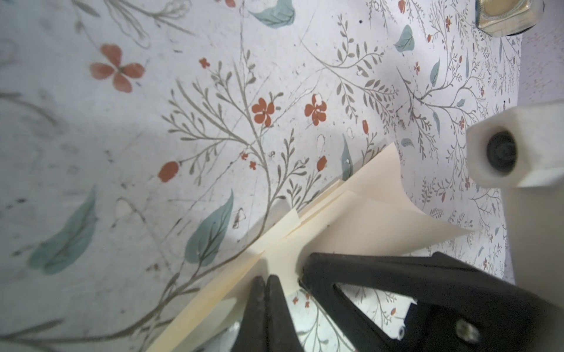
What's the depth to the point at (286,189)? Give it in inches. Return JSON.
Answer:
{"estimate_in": 4.2}
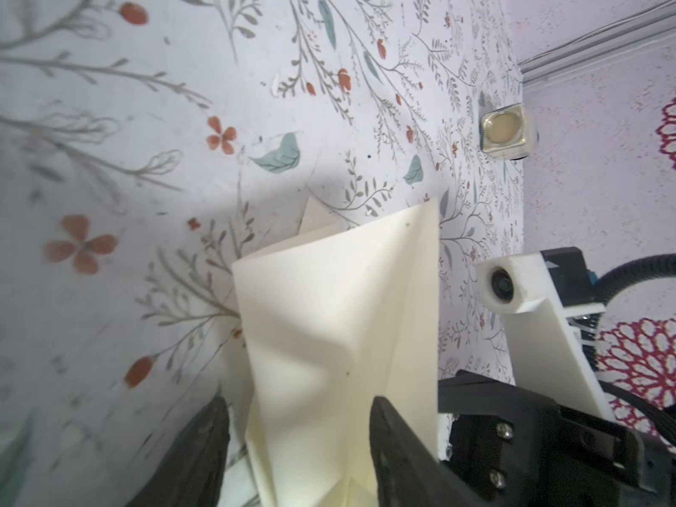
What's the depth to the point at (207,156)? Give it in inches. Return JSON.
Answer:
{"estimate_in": 3.6}
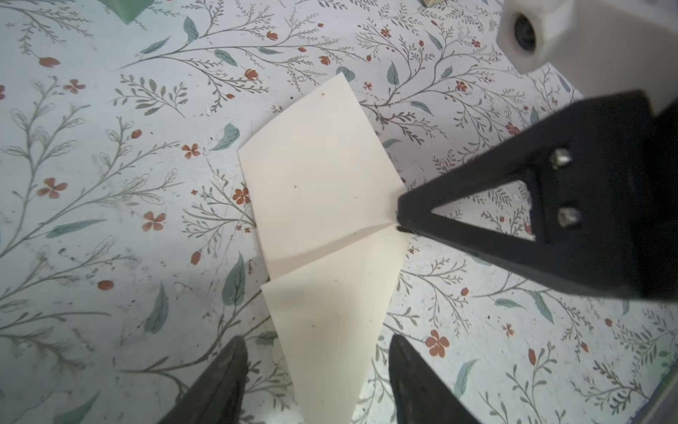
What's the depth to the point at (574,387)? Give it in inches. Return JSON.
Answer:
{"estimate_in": 8.4}
